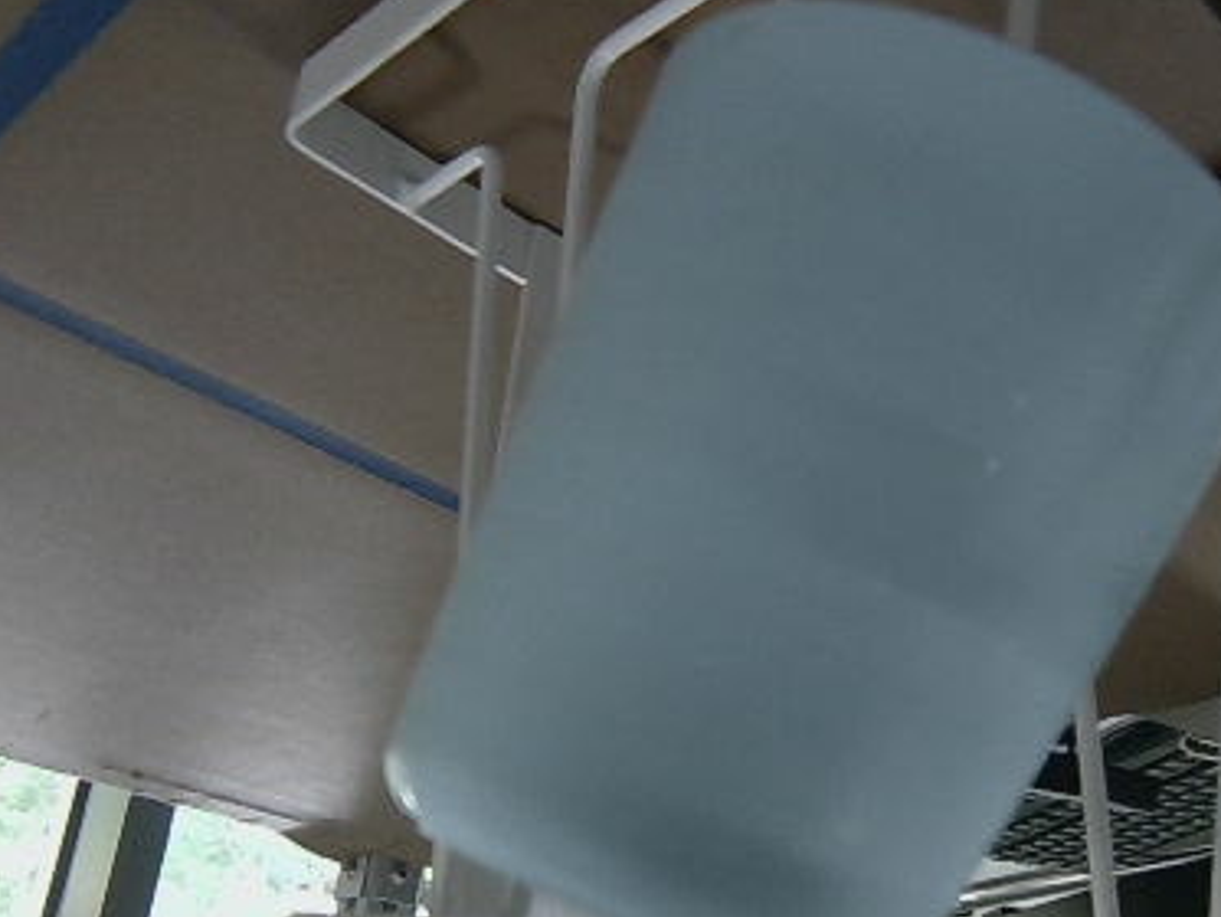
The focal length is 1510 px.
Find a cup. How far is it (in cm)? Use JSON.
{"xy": [914, 348], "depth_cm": 13.3}
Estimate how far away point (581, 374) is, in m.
0.14
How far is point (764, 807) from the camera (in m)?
0.13
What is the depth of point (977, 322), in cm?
13.3
